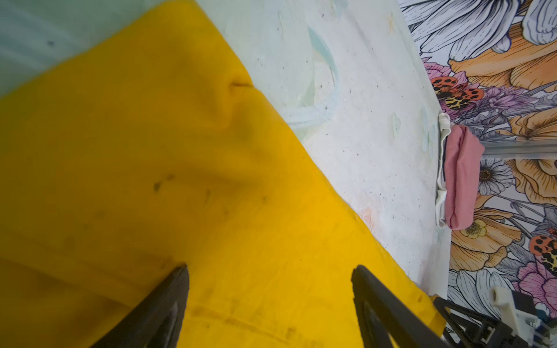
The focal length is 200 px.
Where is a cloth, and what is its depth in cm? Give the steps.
Position in the image: (465, 149)
Opposite edges: (457, 229), (467, 127)
Size in the image = sqrt((467 - 457)^2 + (229 - 127)^2) = 102 px
Actual size: about 21.9 cm
Distance from the camera = focal length * actual size / size in the image = 200 * 21.9 / 102 = 42.9 cm
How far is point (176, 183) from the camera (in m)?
0.099
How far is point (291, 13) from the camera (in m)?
0.156
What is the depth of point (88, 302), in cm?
8.2
